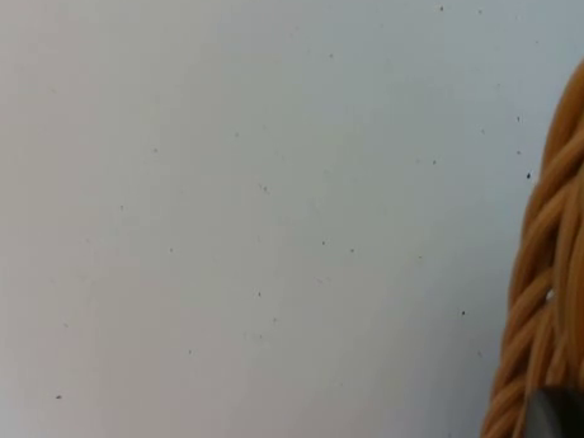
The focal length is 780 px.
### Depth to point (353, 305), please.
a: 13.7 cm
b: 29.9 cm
b: 29.9 cm

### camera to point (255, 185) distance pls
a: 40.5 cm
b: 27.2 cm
b: 27.2 cm

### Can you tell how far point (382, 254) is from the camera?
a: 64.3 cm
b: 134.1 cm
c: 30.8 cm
c: 30.8 cm

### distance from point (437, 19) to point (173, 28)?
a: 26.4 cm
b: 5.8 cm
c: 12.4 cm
c: 12.4 cm

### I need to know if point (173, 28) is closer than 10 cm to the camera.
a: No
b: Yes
a: No

